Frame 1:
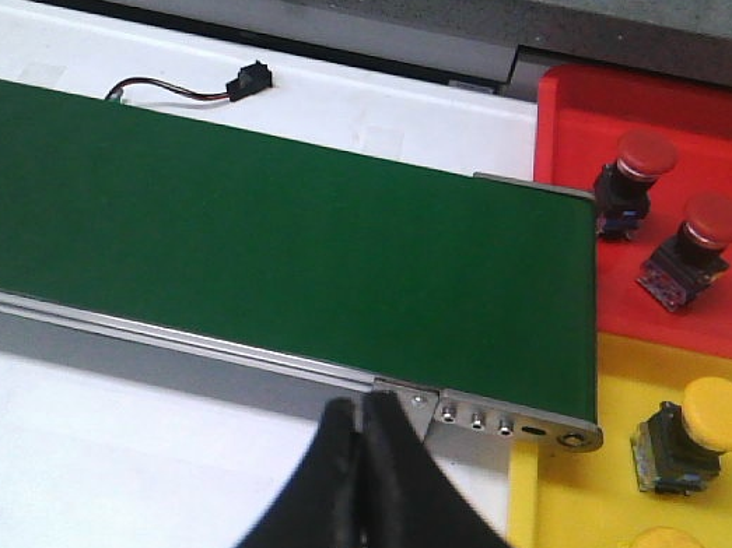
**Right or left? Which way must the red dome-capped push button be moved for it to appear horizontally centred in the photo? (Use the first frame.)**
left

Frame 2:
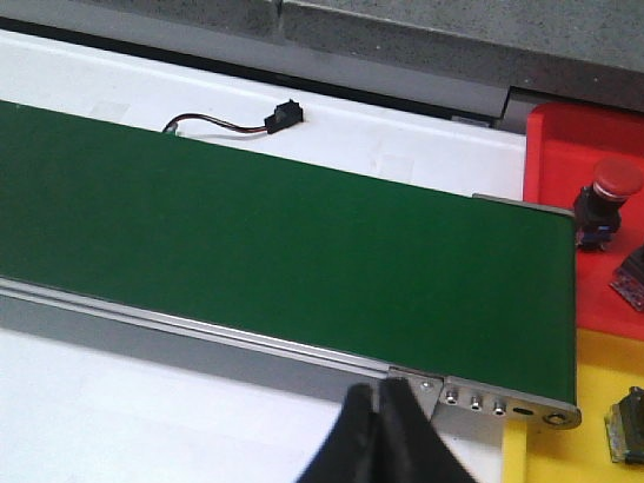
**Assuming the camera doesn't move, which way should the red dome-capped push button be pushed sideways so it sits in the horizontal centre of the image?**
left

